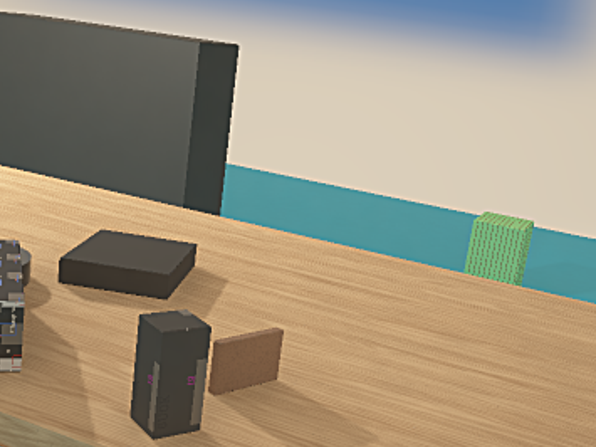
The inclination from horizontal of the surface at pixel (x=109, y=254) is 0 degrees.
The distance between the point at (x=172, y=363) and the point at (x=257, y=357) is 4.8 in.
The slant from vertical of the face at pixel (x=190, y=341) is 0 degrees.
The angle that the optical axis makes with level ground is 13 degrees.
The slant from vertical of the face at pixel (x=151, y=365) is 1 degree.
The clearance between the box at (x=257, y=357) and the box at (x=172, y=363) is 1.6 in.
